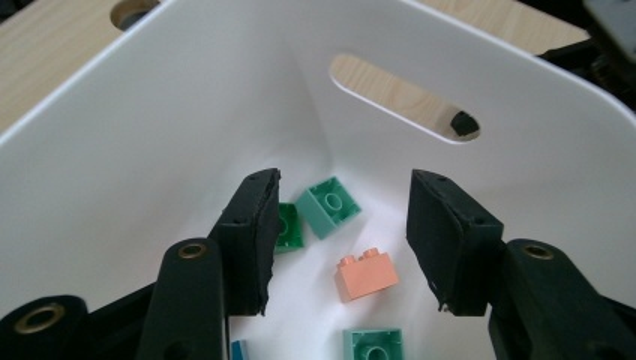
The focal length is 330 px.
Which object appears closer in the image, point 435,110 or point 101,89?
point 101,89

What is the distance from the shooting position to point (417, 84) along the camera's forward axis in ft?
0.51

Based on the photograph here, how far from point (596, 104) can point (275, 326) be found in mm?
199

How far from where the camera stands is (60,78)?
0.27m

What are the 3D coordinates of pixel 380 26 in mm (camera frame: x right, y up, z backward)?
(27, 66, -139)

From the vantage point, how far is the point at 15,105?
25.7 centimetres

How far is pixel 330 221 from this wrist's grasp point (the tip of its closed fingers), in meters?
0.10

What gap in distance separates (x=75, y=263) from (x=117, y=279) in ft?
0.12

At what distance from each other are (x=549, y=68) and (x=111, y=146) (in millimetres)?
169

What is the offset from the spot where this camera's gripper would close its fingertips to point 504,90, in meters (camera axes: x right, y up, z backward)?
(0.068, 0.045, -0.021)

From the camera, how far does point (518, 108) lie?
0.14m

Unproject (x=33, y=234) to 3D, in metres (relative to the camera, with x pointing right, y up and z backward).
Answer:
(-0.100, -0.019, -0.113)

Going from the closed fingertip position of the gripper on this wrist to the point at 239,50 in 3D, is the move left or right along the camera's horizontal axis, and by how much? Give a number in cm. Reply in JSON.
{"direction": "left", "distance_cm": 4.8}

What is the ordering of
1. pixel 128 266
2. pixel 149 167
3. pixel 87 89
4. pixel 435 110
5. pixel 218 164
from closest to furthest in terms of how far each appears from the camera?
pixel 87 89, pixel 149 167, pixel 128 266, pixel 218 164, pixel 435 110

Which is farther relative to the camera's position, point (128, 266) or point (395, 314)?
point (395, 314)

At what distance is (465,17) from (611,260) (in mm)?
313

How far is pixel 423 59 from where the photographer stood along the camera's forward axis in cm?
14.1

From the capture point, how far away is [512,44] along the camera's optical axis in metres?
0.34

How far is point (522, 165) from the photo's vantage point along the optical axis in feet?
0.51

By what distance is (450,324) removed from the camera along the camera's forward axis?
0.19 metres

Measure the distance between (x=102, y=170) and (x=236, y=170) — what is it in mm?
107

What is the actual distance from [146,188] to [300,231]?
0.11 m

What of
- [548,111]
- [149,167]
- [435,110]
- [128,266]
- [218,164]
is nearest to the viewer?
[548,111]

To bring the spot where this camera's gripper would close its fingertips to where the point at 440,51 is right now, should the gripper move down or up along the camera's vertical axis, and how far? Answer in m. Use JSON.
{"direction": "up", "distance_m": 0.061}

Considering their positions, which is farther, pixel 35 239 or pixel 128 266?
pixel 128 266

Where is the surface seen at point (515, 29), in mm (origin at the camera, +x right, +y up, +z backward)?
(210, 161, -344)

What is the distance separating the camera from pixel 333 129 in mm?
217
